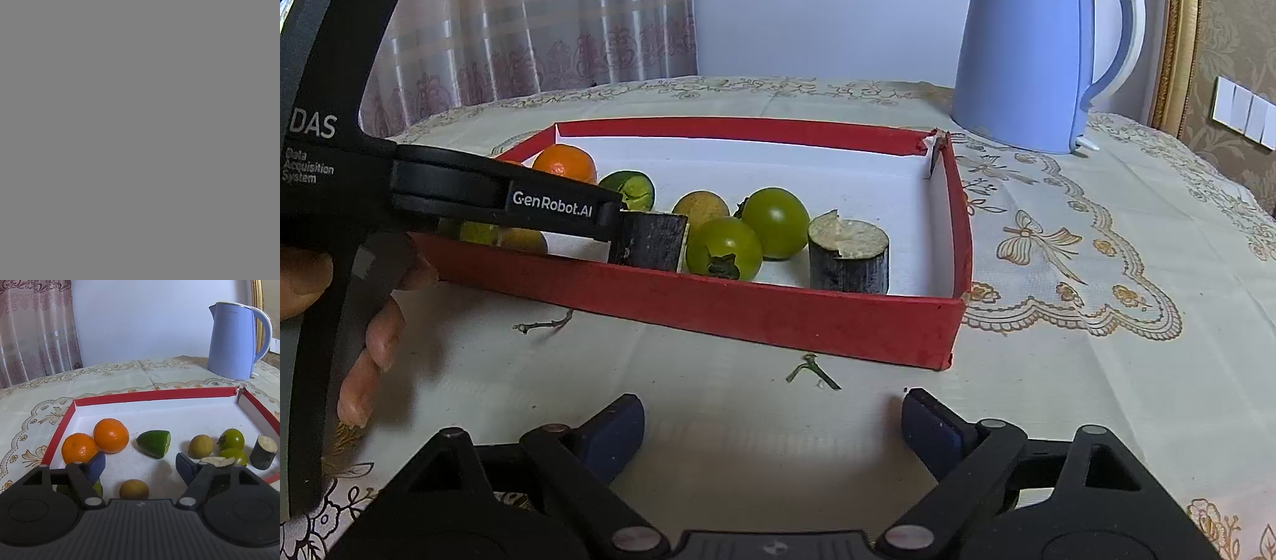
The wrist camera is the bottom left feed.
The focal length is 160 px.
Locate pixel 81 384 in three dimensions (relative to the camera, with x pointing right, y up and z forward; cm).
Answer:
(-15.9, 9.6, 40.6)

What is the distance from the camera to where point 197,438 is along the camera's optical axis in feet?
0.596

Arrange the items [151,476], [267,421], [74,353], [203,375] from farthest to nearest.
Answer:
1. [74,353]
2. [203,375]
3. [267,421]
4. [151,476]

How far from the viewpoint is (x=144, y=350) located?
1.051 m

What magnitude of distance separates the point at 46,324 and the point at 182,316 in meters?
0.917

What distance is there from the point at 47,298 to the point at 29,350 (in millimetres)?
423

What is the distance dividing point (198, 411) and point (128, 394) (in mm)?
124

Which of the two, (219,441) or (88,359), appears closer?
(219,441)

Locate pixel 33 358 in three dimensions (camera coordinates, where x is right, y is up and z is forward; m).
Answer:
(-0.637, 0.362, 0.756)

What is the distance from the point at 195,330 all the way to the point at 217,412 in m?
0.870

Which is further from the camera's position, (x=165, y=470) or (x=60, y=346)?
(x=60, y=346)

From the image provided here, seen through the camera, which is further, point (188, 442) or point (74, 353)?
point (74, 353)

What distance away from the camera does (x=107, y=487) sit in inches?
6.29

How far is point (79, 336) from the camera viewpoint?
1072mm

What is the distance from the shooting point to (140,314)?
0.901 m

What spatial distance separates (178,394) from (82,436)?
174 millimetres

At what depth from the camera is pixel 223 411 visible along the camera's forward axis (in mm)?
260

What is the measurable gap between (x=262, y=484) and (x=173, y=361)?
21.45 inches

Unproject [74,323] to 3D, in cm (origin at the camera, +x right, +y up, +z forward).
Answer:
(-50.7, 74.2, 100.3)

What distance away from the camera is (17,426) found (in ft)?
0.862

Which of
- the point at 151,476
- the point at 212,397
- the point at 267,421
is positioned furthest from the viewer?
the point at 212,397

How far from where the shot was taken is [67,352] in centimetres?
109.1

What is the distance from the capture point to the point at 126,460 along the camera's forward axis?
0.191 meters
